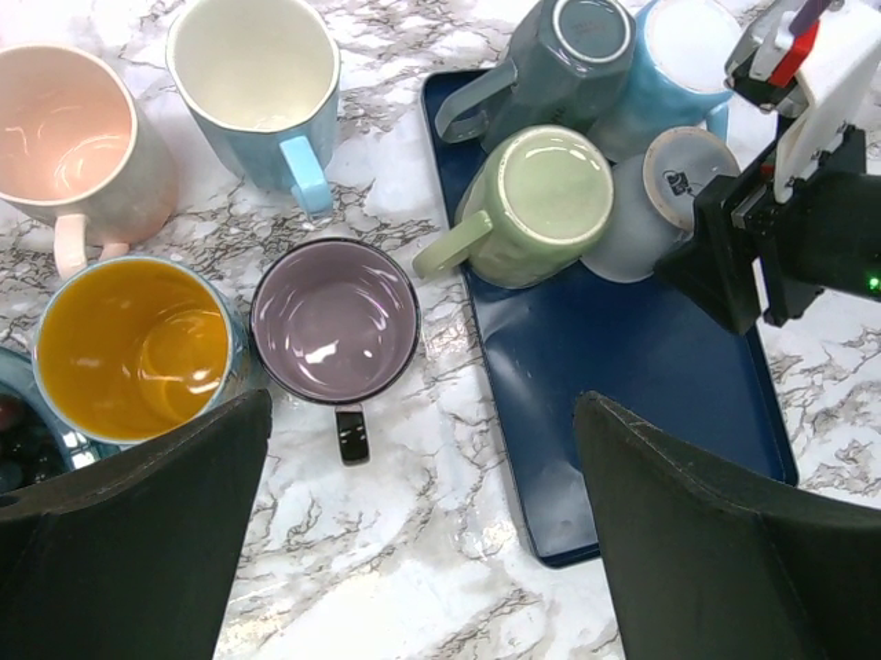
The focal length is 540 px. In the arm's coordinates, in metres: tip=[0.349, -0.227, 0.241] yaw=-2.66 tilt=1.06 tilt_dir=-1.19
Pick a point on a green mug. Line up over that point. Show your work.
Green mug: at (533, 212)
Where the gripper would land: (377, 420)
Offset right in the picture ≈ 0.081 m
Offset up in the picture ≈ 0.116 m
Picture right, in the arm's axes = (cos(yaw), sin(yaw)) = (cos(-2.66), sin(-2.66)) = (-0.886, -0.463)
Picture up, in the arm's axes = (-sin(yaw), cos(yaw)) = (0.463, -0.886)
Move = offset right × picture right + offset up × picture up = 0.081 × (-0.886, -0.463) + 0.116 × (0.463, -0.886) = (-0.018, -0.140) m
Target = tip + move = (0.349, -0.227) + (-0.018, -0.140) = (0.331, -0.367) m
Length of the move = √((-0.018)² + (-0.140)²) = 0.141 m
Lined up before moving (within 0.02 m)? 0.141 ≥ 0.02, so no
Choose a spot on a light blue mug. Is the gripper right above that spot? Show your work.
Light blue mug: at (255, 62)
Where the gripper would land: (377, 420)
Offset right in the picture ≈ -0.076 m
Offset up in the picture ≈ 0.192 m
Picture right, in the arm's axes = (cos(yaw), sin(yaw)) = (cos(-2.66), sin(-2.66)) = (-0.886, -0.463)
Picture up, in the arm's axes = (-sin(yaw), cos(yaw)) = (0.463, -0.886)
Move = offset right × picture right + offset up × picture up = -0.076 × (-0.886, -0.463) + 0.192 × (0.463, -0.886) = (0.156, -0.135) m
Target = tip + move = (0.349, -0.227) + (0.156, -0.135) = (0.505, -0.362) m
Length of the move = √(0.156² + (-0.135)²) = 0.206 m
Lined up (within 0.02 m)? 0.206 ≥ 0.02, so no
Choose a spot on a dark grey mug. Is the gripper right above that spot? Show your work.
Dark grey mug: at (560, 74)
Where the gripper would land: (377, 420)
Offset right in the picture ≈ 0.093 m
Offset up in the picture ≈ 0.193 m
Picture right, in the arm's axes = (cos(yaw), sin(yaw)) = (cos(-2.66), sin(-2.66)) = (-0.886, -0.463)
Picture up, in the arm's axes = (-sin(yaw), cos(yaw)) = (0.463, -0.886)
Move = offset right × picture right + offset up × picture up = 0.093 × (-0.886, -0.463) + 0.193 × (0.463, -0.886) = (0.007, -0.214) m
Target = tip + move = (0.349, -0.227) + (0.007, -0.214) = (0.356, -0.441) m
Length of the move = √(0.007² + (-0.214)²) = 0.214 m
Lined up (within 0.02 m)? 0.214 ≥ 0.02, so no
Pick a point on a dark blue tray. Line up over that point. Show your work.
Dark blue tray: at (570, 336)
Where the gripper would land: (377, 420)
Offset right in the picture ≈ 0.140 m
Offset up in the picture ≈ 0.062 m
Picture right, in the arm's axes = (cos(yaw), sin(yaw)) = (cos(-2.66), sin(-2.66)) = (-0.886, -0.463)
Picture up, in the arm's axes = (-sin(yaw), cos(yaw)) = (0.463, -0.886)
Move = offset right × picture right + offset up × picture up = 0.140 × (-0.886, -0.463) + 0.062 × (0.463, -0.886) = (-0.095, -0.120) m
Target = tip + move = (0.349, -0.227) + (-0.095, -0.120) = (0.254, -0.347) m
Length of the move = √((-0.095)² + (-0.120)²) = 0.153 m
Lined up before moving (within 0.02 m)? 0.153 ≥ 0.02, so no
